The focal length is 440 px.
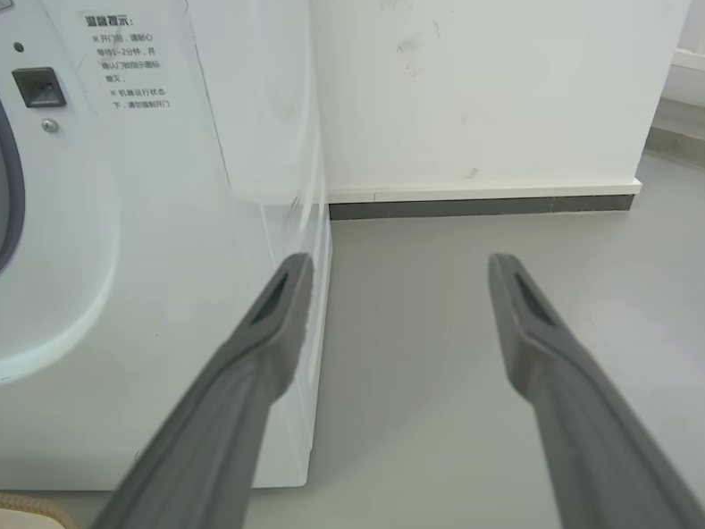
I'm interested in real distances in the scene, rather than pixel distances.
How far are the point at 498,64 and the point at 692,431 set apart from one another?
66.6 centimetres

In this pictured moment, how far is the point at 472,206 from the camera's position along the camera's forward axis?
3.187 feet

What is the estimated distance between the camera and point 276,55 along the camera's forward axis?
41.4 centimetres

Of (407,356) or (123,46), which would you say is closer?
(123,46)

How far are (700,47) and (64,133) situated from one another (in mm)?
1646

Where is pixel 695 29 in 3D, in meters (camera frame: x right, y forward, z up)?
(1.028, 1.174, 0.708)

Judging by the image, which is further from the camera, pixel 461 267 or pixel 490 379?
pixel 461 267

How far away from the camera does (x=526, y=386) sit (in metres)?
0.087

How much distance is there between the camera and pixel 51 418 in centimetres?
44.3

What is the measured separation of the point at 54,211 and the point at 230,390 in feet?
1.012

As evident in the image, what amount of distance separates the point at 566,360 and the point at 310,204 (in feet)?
1.871

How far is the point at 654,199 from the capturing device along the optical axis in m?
0.981

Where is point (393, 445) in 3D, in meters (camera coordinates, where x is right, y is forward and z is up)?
(0.055, 0.587, -0.237)

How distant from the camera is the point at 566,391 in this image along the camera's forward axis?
0.243ft

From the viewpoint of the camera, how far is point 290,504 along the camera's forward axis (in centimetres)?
53.9

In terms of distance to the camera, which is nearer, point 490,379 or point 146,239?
point 146,239

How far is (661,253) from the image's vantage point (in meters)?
0.828

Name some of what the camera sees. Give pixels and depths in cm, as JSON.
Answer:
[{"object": "wall", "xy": [494, 60], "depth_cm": 77.7}]
